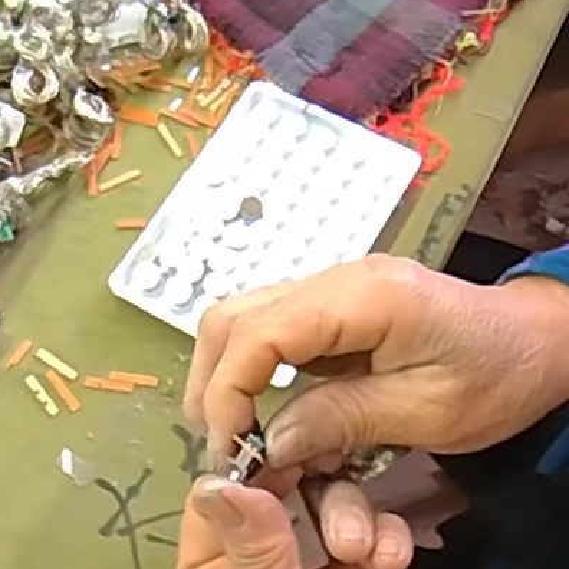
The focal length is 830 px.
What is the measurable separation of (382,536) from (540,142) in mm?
1086

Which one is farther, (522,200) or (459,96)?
(522,200)

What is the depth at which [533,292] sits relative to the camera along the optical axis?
0.297 metres

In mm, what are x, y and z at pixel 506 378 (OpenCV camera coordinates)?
(69, 29, 264)

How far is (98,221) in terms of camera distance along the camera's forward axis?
1.298ft

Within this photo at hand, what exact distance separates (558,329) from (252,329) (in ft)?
0.349

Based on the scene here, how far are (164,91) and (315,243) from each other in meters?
0.121

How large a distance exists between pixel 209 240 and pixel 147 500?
114 mm

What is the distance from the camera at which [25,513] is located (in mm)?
344

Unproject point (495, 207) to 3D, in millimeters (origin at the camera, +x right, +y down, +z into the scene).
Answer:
(313, -117, 1241)

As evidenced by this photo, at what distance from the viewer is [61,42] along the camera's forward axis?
41.2 centimetres

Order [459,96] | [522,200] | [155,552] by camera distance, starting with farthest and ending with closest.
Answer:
[522,200], [459,96], [155,552]

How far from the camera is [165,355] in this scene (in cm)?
36.9

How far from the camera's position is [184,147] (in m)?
0.412

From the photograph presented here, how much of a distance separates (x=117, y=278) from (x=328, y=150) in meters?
0.118

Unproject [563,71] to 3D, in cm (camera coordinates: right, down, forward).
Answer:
(42.8, -32.9, 126.3)

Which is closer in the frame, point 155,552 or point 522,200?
point 155,552

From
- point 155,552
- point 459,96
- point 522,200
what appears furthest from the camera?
point 522,200

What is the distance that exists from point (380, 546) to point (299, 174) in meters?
0.191

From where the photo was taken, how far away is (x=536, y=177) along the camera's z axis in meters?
1.252

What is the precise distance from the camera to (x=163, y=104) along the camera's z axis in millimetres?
421

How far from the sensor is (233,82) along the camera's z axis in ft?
1.397
